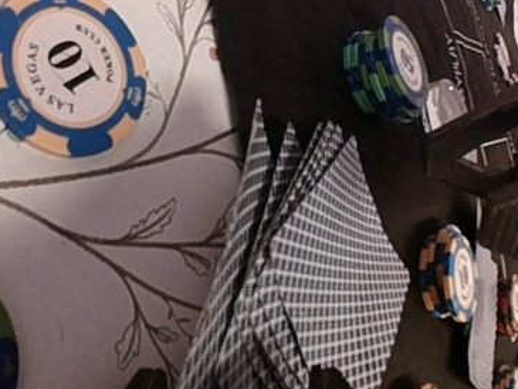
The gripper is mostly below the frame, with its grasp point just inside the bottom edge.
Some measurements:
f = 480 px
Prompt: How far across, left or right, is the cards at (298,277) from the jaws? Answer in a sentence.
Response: Measured left/right from the fingertips, the cards at (298,277) sits 0.7 in to the right.

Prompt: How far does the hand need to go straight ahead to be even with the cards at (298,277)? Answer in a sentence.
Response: Looking down the gripper's axis, the fingertips are behind the cards at (298,277) by 1.5 in.

